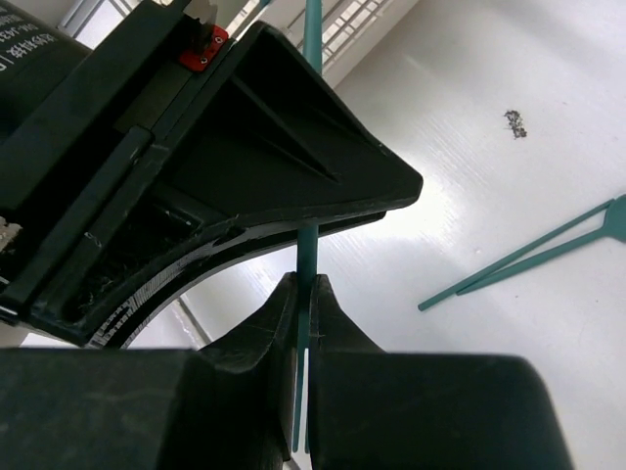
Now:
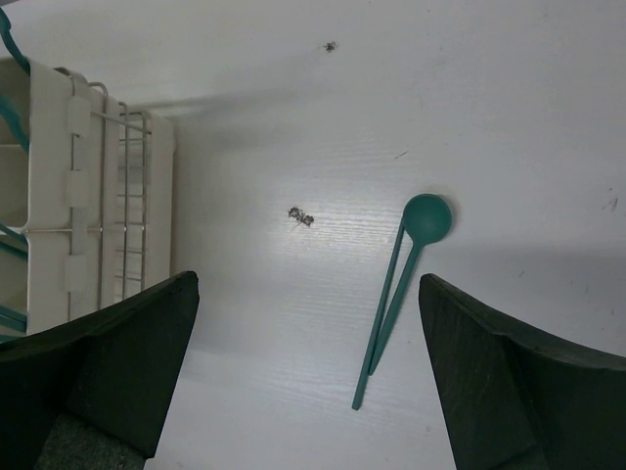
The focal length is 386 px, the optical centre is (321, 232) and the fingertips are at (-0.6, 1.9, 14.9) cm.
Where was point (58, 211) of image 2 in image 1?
out of view
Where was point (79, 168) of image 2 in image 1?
out of view
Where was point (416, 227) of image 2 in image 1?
[616, 219]
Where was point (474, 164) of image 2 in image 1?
out of view
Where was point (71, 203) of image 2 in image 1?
out of view
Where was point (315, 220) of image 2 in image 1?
[526, 138]
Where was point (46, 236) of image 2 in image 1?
out of view
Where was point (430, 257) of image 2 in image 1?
[604, 249]
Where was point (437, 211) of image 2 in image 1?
out of view
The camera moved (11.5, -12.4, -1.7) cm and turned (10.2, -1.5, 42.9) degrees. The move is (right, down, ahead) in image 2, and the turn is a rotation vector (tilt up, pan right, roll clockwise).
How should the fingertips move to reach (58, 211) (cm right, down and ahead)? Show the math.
In image 1: out of view, so can't triangulate
Depth: about 30.0 cm
Right of the camera: about -20.8 cm
Down from the camera: about -1.6 cm
Offset = (right, down, depth) - fingertips = (-20.8, -1.6, 30.0) - (-0.6, 1.9, 14.9) = (-20.2, -3.5, 15.1) cm
Between the fingers? no
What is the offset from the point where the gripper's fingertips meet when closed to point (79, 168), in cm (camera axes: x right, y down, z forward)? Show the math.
In image 1: out of view, so can't triangulate
Depth: about 31.8 cm
Right of the camera: about -20.2 cm
Down from the camera: about -5.3 cm
Offset = (right, down, depth) - fingertips = (-20.2, -5.3, 31.8) - (-0.6, 1.9, 14.9) = (-19.6, -7.2, 16.9) cm
Between the fingers? no
